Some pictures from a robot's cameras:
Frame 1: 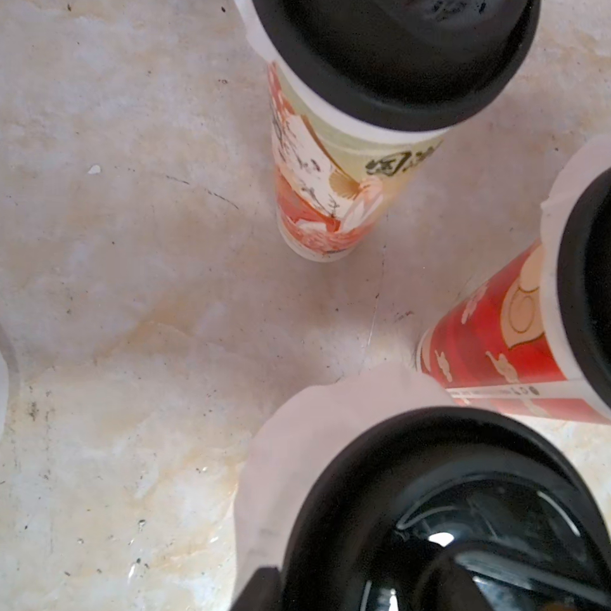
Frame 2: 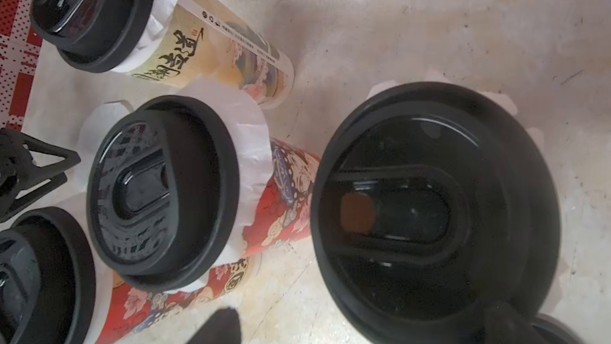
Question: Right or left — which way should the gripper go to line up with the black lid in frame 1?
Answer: right

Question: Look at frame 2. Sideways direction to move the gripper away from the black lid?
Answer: right

